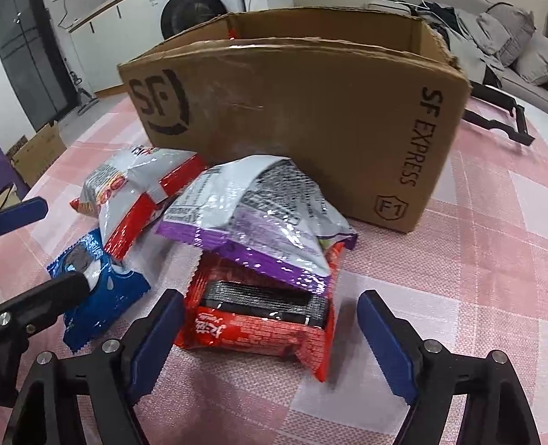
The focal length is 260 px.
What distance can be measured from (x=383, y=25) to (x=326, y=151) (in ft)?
0.570

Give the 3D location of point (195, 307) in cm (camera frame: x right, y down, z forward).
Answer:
(-3.6, 3.9, 11.2)

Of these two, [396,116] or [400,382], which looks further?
[396,116]

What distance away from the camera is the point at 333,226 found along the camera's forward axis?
0.455ft

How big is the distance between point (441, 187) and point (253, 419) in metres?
0.210

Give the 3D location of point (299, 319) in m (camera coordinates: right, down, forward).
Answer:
(0.011, 0.040, 0.102)

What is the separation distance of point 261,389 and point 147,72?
0.196m

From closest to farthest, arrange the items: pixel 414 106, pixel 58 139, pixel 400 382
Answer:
pixel 400 382
pixel 414 106
pixel 58 139

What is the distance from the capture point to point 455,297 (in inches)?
4.94

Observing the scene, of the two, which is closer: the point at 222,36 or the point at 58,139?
the point at 222,36

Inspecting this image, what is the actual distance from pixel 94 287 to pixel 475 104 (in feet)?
1.631

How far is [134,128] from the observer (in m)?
0.303

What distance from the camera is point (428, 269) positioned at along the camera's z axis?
13.9cm

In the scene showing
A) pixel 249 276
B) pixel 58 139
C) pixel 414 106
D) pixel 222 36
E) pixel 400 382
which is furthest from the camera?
pixel 58 139

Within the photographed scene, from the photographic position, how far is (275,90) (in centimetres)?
11.3

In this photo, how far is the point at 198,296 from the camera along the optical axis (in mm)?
115

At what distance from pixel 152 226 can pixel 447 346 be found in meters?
0.211

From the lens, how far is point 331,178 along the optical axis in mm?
144

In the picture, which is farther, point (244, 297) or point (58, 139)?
point (58, 139)

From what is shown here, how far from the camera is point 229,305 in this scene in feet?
0.354

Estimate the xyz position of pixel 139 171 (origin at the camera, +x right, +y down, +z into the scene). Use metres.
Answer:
(-0.092, -0.035, 0.159)

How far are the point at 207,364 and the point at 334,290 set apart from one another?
81mm

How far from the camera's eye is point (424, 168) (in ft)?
0.363
